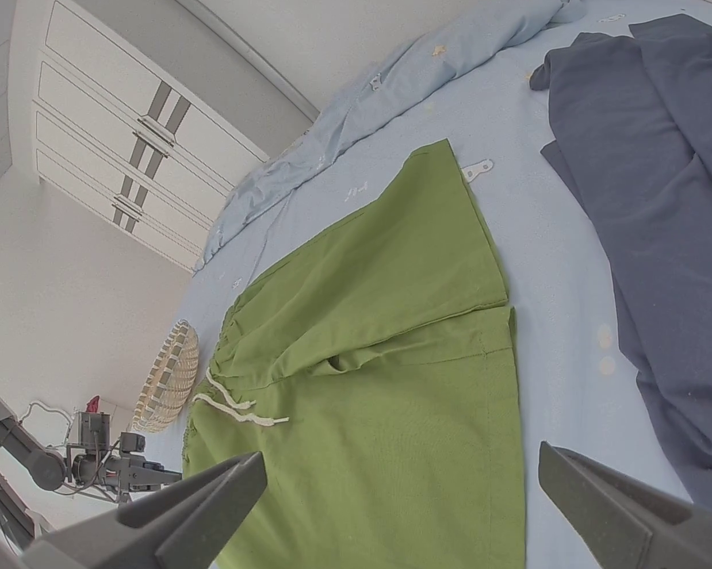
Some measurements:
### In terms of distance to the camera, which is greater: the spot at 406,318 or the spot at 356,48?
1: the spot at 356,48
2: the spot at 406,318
1

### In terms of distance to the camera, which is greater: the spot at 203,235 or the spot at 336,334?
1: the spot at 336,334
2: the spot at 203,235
2

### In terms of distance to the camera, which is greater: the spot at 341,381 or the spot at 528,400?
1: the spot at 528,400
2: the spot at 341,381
2

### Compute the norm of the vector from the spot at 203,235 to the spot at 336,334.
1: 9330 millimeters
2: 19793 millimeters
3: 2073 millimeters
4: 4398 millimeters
3

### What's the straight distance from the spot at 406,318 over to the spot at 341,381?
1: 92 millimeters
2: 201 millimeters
1

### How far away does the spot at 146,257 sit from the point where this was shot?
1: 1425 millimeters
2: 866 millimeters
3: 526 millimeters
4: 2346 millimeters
4

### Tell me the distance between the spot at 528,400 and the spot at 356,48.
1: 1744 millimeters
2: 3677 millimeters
1

